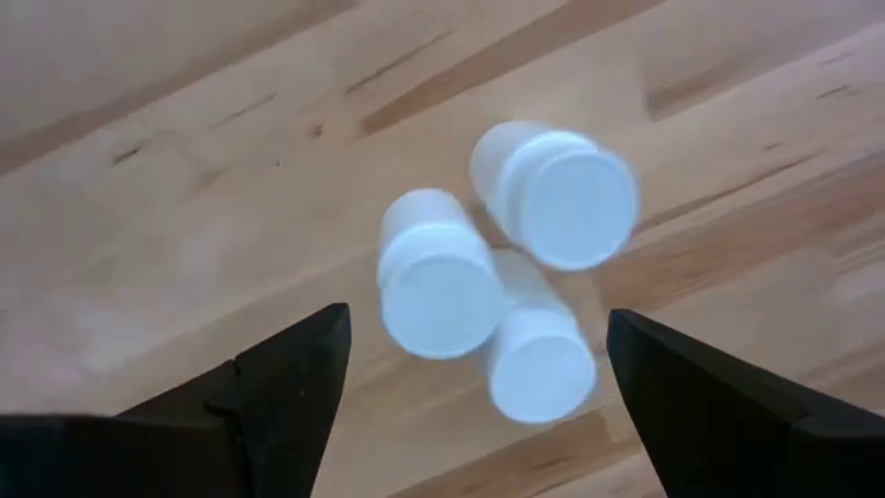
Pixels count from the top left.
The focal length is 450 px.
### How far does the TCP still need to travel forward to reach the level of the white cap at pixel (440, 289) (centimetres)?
approximately 2.2 centimetres

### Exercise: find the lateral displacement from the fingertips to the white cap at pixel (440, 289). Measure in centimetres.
left 1.2 centimetres

